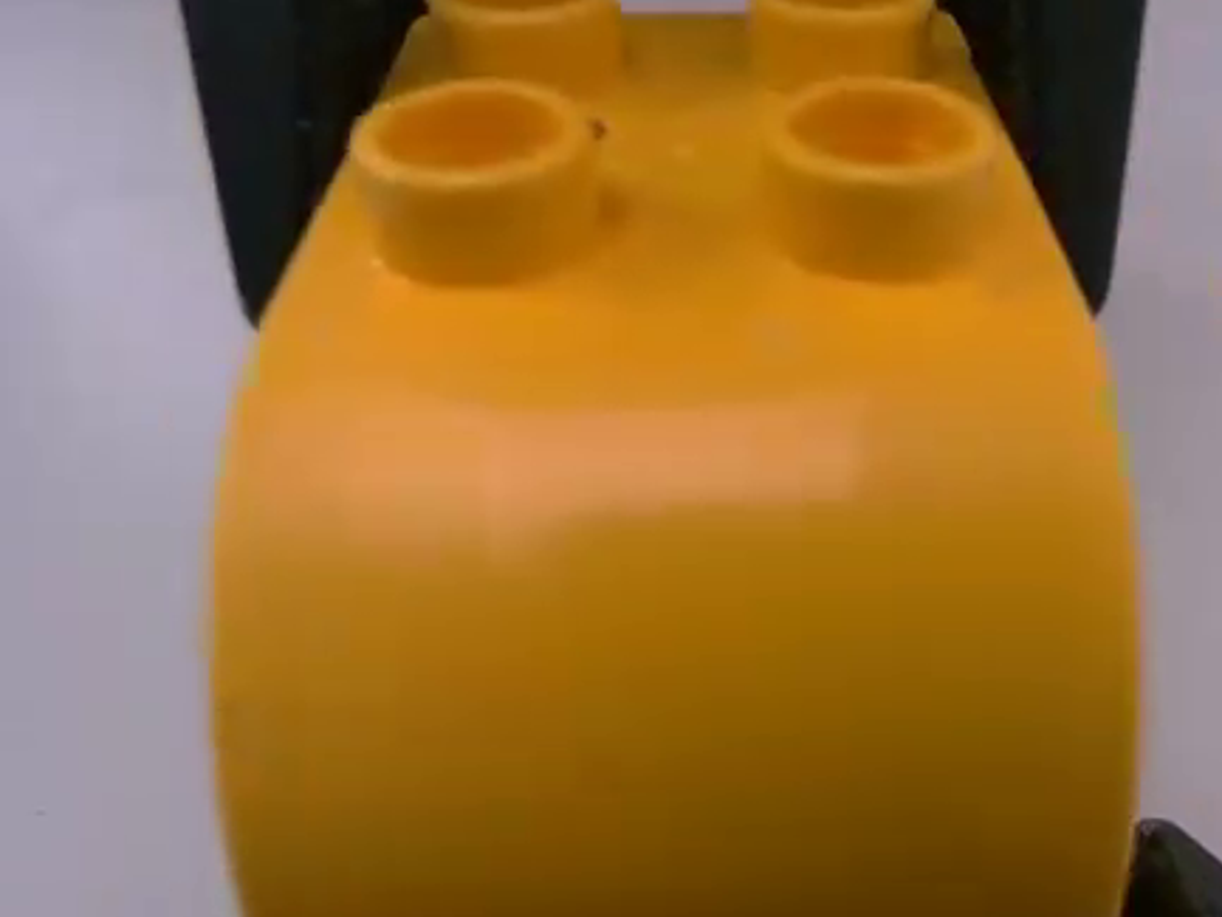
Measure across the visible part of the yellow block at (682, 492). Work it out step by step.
Real size ≈ 3.3 cm
Edges: (221, 507), (1124, 478)
Apparent size = √((1124 - 221)² + (507 - 478)²) = 903 px
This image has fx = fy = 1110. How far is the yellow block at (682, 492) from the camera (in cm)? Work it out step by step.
Depth = focal length · real size / apparent size = 1110 · 3.3 / 903 = 4.1 cm
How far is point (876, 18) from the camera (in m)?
0.062
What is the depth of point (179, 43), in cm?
22.9
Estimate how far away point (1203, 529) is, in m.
0.135
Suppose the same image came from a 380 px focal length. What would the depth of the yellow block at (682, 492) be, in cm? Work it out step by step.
Depth = focal length · real size / apparent size = 380 · 3.3 / 903 = 1.4 cm
